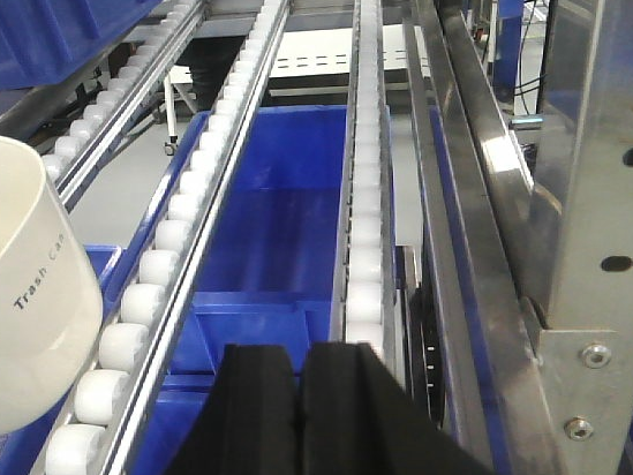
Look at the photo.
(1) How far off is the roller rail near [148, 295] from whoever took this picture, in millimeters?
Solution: 371
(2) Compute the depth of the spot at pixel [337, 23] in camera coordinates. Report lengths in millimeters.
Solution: 912
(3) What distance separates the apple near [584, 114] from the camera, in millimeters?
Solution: no apple in view
